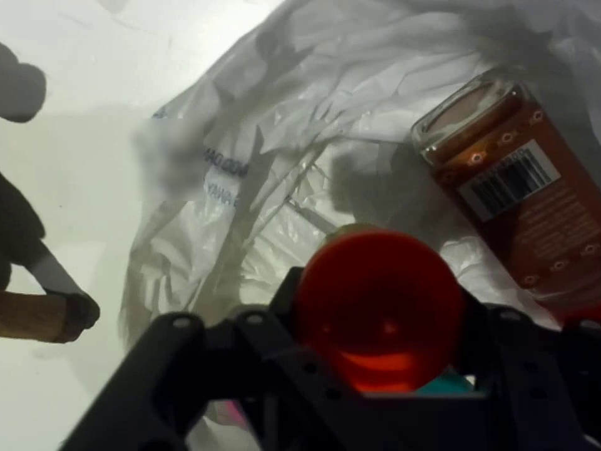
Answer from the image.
- what's the real distance the small red-lidded jar at x=378, y=300 to the red-lidded brown jar at x=534, y=207
- 7.3 centimeters.
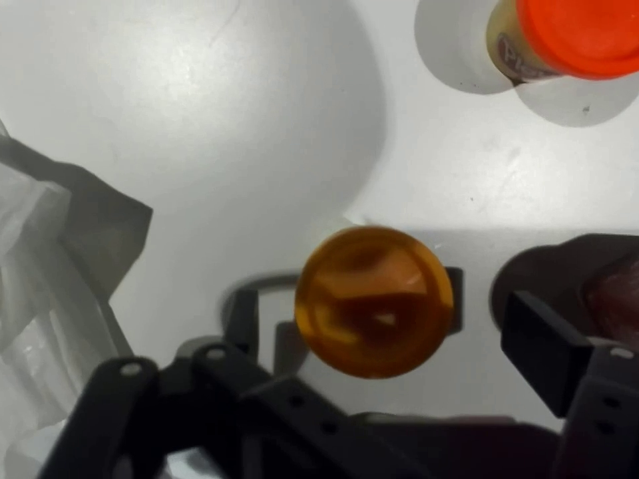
- what's the real distance the spot at pixel x=36, y=62 to the amber-lidded jar at x=375, y=303
- 17.1 centimeters.
